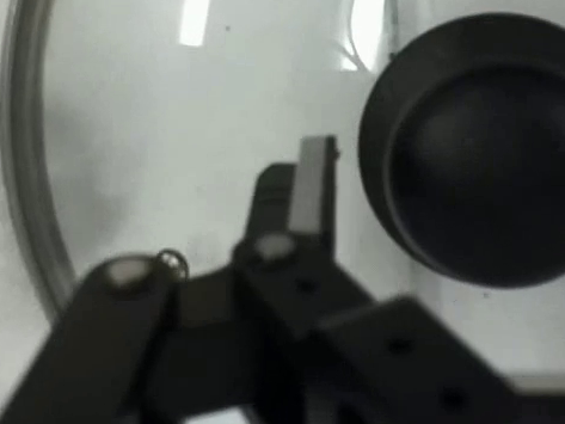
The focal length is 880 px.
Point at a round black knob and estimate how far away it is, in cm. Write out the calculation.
Position in the image: (499, 130)
Opposite edges: (451, 277), (547, 23)
Span in pixels = √((547 - 451)² + (277 - 23)²) = 272 px
Physical span ≈ 5.7 cm
Distance = focal length × physical span / span in pixels = 880 × 5.7 / 272 = 18.4 cm
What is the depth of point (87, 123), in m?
0.233
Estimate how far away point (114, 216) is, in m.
0.235
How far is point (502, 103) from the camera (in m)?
0.173
